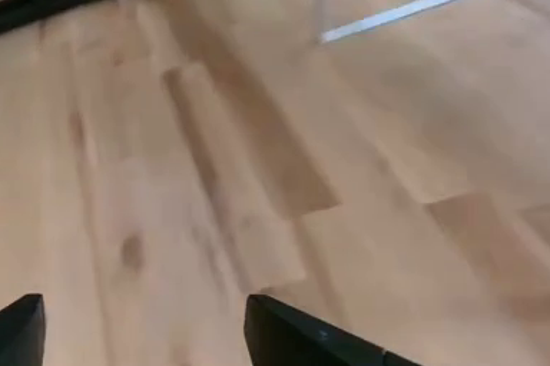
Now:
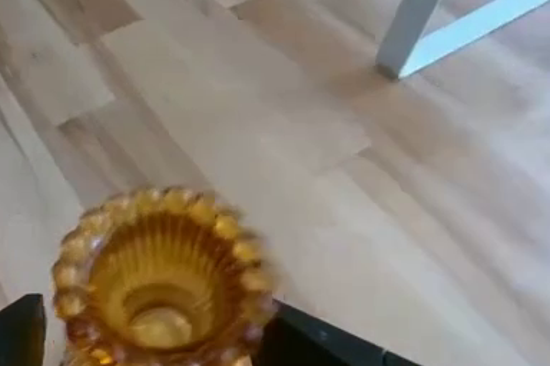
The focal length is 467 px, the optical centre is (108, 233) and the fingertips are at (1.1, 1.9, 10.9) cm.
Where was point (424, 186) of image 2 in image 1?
out of view
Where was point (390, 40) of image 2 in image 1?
out of view
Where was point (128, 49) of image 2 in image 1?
[324, 231]
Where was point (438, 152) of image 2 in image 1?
out of view
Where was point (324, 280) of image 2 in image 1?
out of view
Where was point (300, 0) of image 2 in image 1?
[499, 207]
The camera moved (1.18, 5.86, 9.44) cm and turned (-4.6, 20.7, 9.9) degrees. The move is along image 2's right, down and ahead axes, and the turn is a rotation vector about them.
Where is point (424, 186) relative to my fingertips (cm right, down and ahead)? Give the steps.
Same point in image 1: out of view, so can't triangulate
Estimated depth ≈ 19.3 cm
Right of the camera ≈ 13.2 cm
Down from the camera ≈ -2.0 cm
From the fingertips = (right, down, depth) - fingertips = (13.2, -2.0, 19.3) - (1.1, 1.9, 10.9) = (12.1, -3.9, 8.4) cm
Is that point where the fingertips would close? no
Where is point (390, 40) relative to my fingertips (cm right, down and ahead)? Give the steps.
Same point in image 1: out of view, so can't triangulate
Estimated depth ≈ 22.1 cm
Right of the camera ≈ 13.5 cm
Down from the camera ≈ -9.3 cm
From the fingertips = (right, down, depth) - fingertips = (13.5, -9.3, 22.1) - (1.1, 1.9, 10.9) = (12.4, -11.2, 11.2) cm
Is that point where the fingertips would close? no
